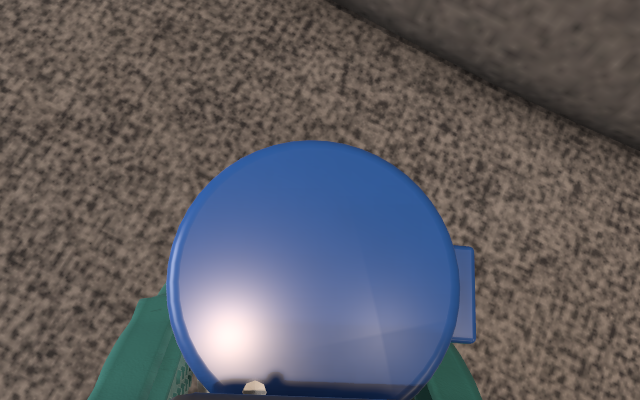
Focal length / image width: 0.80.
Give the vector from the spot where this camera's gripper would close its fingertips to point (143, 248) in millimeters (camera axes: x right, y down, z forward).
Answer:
(-92, 5, 129)

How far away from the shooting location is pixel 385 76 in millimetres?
349

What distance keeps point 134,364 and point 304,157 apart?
0.058 metres

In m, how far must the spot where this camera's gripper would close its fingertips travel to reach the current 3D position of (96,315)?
0.167

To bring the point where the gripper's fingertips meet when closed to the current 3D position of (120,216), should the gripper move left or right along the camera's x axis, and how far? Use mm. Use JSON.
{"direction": "left", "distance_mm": 106}

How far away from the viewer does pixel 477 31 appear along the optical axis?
31.4 centimetres

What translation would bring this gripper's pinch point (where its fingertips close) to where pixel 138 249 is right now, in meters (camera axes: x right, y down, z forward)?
(-0.095, 0.005, 0.129)

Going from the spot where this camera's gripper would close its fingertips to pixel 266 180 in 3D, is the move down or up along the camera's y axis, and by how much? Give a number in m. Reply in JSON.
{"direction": "up", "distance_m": 0.026}

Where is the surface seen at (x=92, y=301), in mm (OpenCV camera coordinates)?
(-126, 56, 285)

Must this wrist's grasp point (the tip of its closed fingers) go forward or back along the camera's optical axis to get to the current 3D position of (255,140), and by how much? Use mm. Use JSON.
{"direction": "forward", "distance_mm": 156}

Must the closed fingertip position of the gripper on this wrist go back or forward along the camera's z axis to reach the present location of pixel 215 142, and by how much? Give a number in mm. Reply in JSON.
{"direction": "forward", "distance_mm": 152}

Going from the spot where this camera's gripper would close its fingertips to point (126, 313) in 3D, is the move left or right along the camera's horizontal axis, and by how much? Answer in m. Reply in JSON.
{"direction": "left", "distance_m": 0.097}

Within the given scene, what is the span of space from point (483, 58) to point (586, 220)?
12.5 cm

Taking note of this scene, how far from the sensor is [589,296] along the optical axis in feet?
1.053

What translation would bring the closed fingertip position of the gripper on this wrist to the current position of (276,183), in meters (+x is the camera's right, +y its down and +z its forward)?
(0.004, -0.025, -0.097)

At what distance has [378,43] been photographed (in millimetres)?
355

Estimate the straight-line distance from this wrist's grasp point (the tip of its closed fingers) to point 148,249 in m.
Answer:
0.157

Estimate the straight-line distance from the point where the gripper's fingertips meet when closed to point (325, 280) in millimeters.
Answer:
101

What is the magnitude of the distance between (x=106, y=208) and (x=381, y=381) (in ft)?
0.890

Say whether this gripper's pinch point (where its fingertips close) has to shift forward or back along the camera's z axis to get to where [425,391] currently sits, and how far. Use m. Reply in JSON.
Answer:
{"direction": "back", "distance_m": 0.065}
